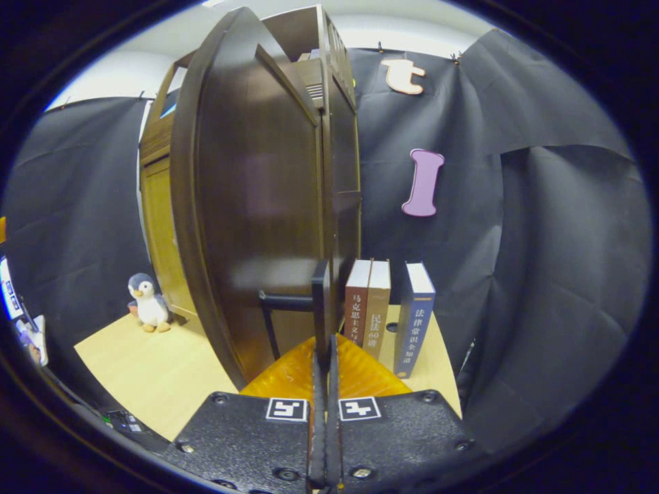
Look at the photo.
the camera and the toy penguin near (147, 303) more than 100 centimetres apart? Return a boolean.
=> false
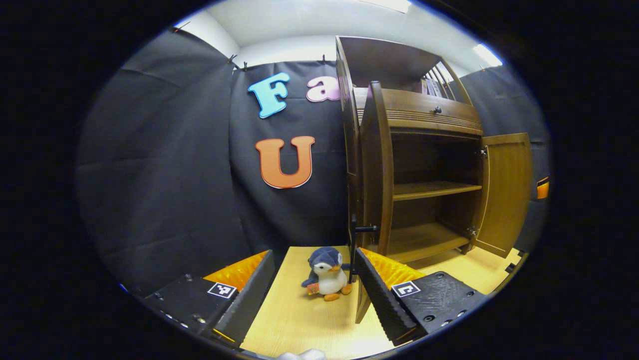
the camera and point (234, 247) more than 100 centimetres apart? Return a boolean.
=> false
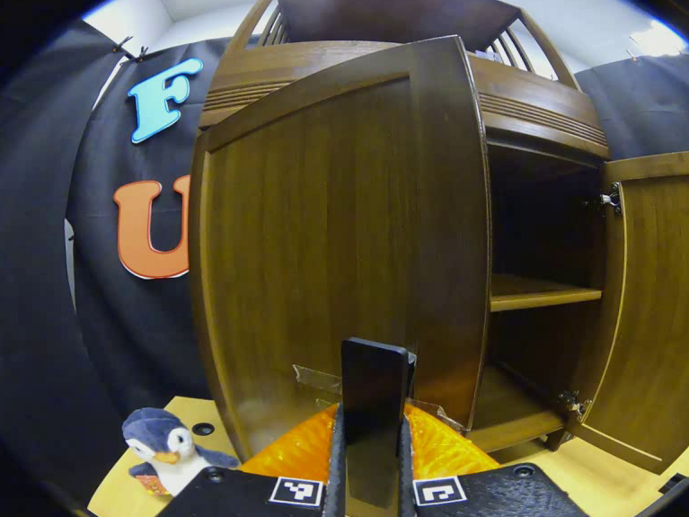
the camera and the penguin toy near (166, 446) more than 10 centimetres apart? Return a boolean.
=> true
